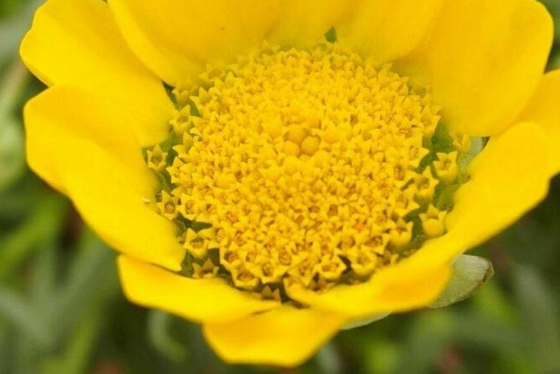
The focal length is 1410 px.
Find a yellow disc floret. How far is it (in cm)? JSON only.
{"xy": [303, 170], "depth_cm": 7.0}
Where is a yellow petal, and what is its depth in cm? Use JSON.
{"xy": [98, 172], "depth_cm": 6.5}
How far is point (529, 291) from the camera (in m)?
0.096
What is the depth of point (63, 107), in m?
0.063
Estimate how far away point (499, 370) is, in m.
0.106
